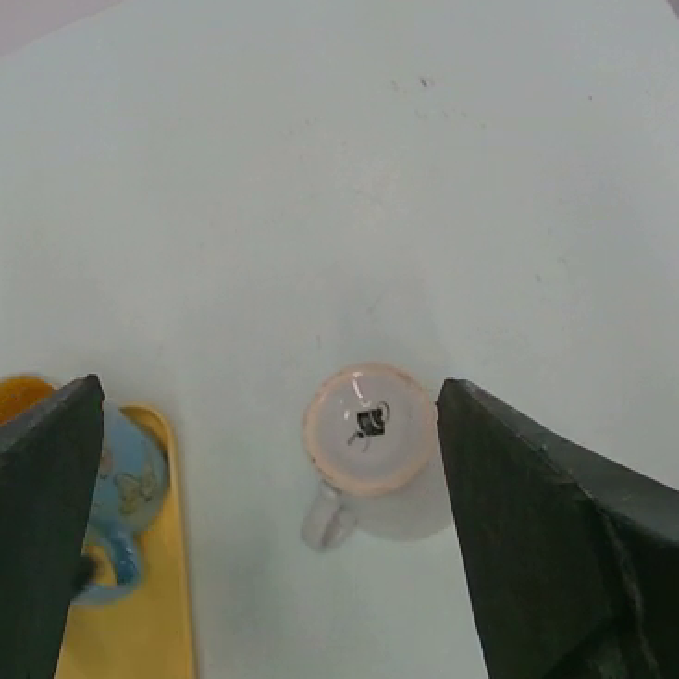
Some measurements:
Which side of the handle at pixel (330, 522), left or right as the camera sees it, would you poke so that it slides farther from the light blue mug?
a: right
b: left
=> b
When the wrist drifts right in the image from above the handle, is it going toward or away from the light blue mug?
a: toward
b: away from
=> b
